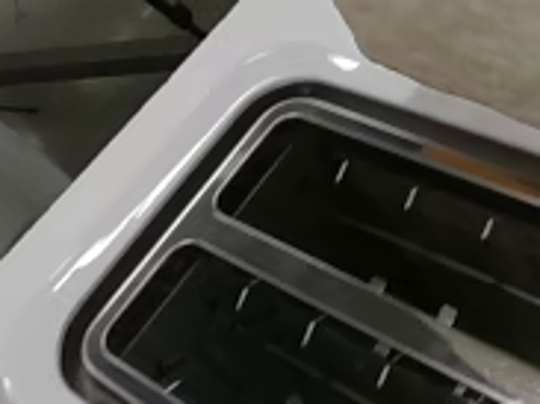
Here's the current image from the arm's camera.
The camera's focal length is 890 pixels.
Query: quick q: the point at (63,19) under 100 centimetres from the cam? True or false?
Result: false
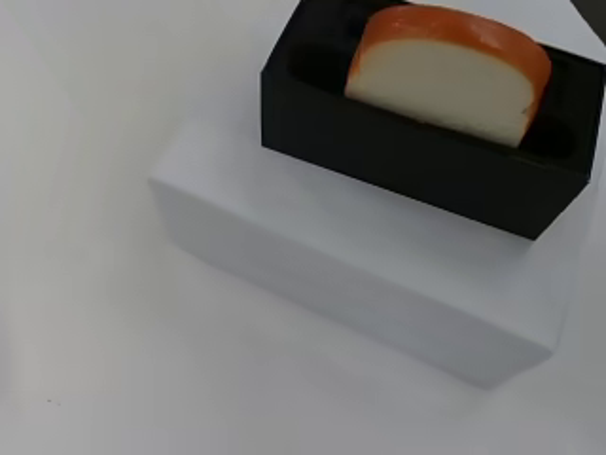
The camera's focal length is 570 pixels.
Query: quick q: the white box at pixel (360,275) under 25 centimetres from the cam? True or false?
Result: false
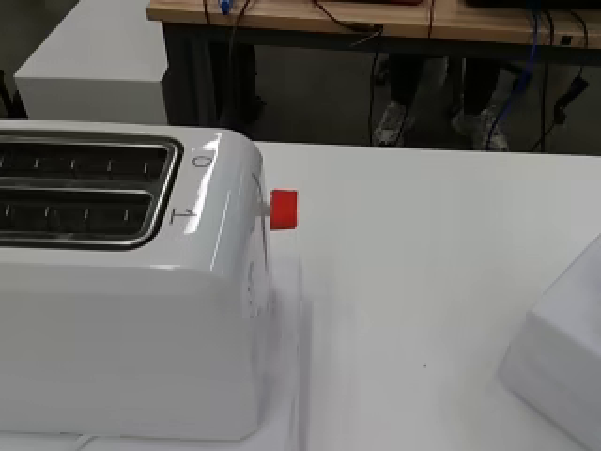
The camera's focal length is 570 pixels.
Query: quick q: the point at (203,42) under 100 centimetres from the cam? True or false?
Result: false
